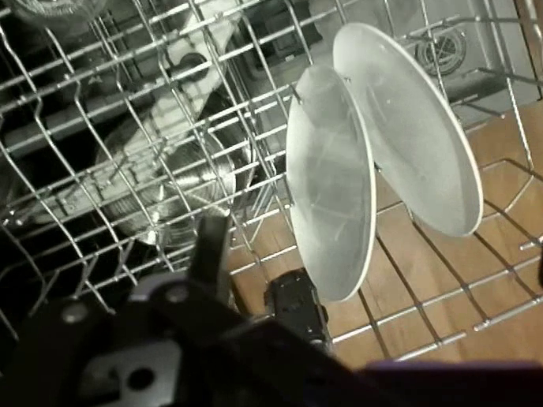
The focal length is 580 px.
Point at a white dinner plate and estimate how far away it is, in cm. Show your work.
Location: (423, 154)
Endpoints: (358, 24), (464, 235)
Apparent span = sqrt((464 - 358)^2 + (235 - 24)^2) = 236 px
Physical span ≈ 18.8 cm
Depth = focal length * physical span / apparent span = 580 * 18.8 / 236 = 46.2 cm
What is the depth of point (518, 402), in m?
0.088
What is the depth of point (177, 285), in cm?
11.7
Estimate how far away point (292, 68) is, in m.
0.550
